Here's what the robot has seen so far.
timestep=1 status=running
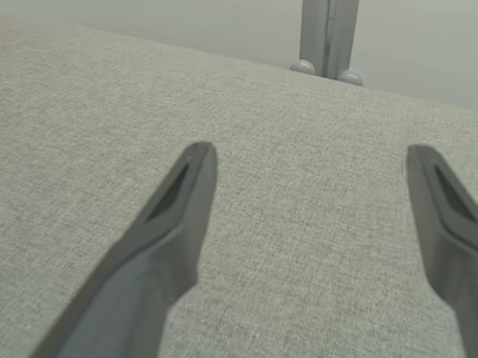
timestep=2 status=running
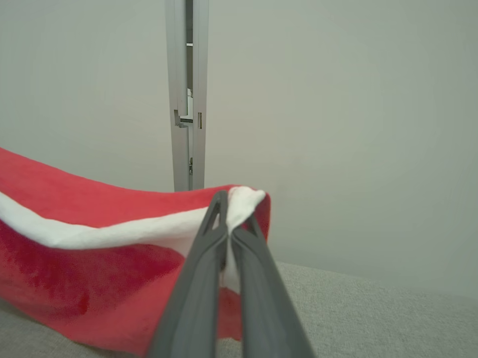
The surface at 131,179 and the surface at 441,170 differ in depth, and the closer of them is the surface at 441,170.
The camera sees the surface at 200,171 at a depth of 59.5 centimeters.
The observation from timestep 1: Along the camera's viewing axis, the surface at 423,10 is 57.9 centimeters out.
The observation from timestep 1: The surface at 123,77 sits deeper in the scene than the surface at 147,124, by 5.6 centimeters.
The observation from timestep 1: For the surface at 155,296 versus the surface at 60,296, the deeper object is the surface at 60,296.
